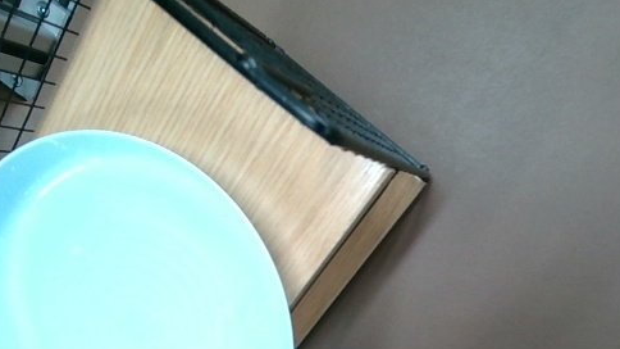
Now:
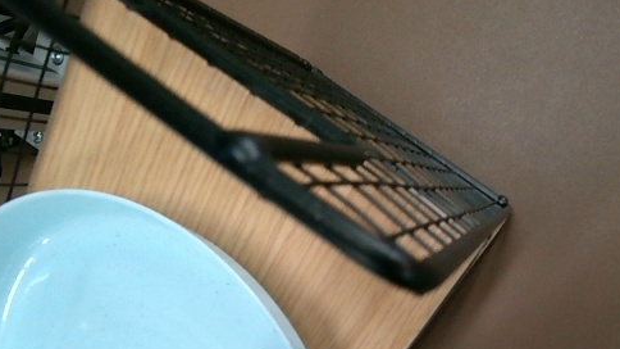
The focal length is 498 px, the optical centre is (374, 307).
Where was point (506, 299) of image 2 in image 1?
[424, 250]
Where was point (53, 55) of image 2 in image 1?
[41, 11]
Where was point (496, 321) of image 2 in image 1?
[415, 268]
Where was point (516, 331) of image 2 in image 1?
[431, 277]
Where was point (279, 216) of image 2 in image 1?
[249, 143]
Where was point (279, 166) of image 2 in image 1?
[265, 75]
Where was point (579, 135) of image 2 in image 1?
[485, 121]
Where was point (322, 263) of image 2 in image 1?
[278, 180]
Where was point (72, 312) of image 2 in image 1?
[79, 210]
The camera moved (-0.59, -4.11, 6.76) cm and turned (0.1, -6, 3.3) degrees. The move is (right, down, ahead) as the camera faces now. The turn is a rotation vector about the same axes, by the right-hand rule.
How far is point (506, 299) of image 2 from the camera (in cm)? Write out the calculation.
Same point in image 1: (424, 250)
Lens distortion: small
Corrected for the turn = (424, 250) rotated by (-0.1, 6, -3.3) degrees = (474, 246)
Shift in y = 246 − 299 = -53 px
Pixels from centre = 246 − 307 = -61 px
Depth = (focal length × move down − pixels from centre × move ahead) ÷ shift = (498 × (-4.11) − (-61) × 6.76) ÷ (-53) = (-2046.78 − (-412.36)) ÷ (-53) = -1634.42 ÷ (-53) = 30.8 cm
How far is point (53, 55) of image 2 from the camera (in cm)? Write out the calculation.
Same point in image 1: (41, 11)
Lens distortion: small
Corrected for the turn = (41, 11) rotated by (-0.1, 6, -3.3) degrees = (97, 47)
Shift in x = 97 − 53 = 44 px
Pixels from centre = 97 − 374 = -277 px
Depth = (focal length × move right − pixels from centre × move ahead) ÷ shift = (498 × (-0.59) − (-277) × 6.76) ÷ 44 = (-293.82 − (-1872.52)) ÷ 44 = 1578.7 ÷ 44 = 35.9 cm
